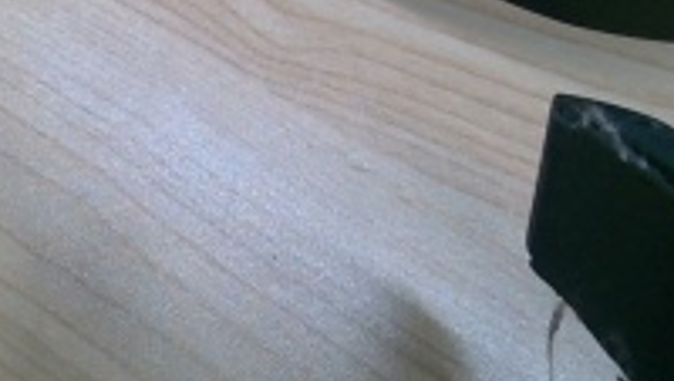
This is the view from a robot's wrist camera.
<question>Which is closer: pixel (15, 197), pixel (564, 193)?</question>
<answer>pixel (564, 193)</answer>
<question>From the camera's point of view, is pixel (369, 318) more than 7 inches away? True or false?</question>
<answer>false</answer>
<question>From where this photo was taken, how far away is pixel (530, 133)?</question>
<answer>5.7 inches</answer>
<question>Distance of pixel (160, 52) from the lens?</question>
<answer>5.3 inches</answer>
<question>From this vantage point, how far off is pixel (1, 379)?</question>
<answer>4.1 inches</answer>
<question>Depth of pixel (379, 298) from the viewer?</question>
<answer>4.8 inches</answer>
